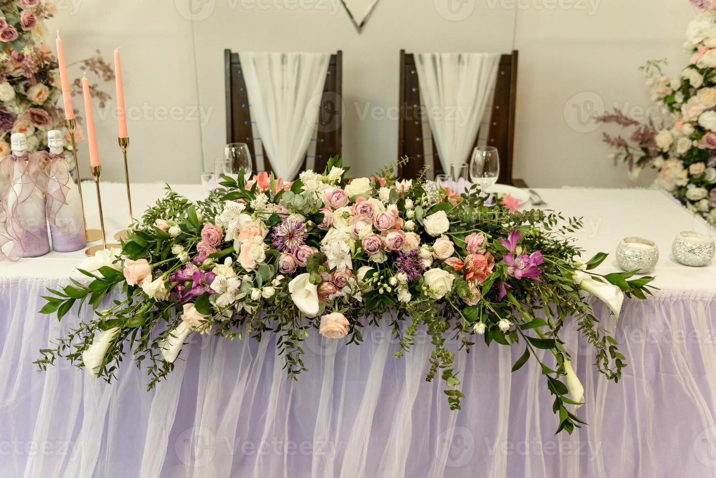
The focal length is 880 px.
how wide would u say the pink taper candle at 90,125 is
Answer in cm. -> Close to 1.8cm.
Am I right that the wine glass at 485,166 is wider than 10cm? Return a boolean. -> False
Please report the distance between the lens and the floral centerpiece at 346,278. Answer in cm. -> The depth is 195.6cm.
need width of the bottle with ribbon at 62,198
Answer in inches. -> Roughly 3.4in.
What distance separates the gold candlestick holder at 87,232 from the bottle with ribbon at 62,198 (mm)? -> Best guess: 228mm.
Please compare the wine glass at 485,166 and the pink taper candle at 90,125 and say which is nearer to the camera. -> The pink taper candle is closer to the camera.
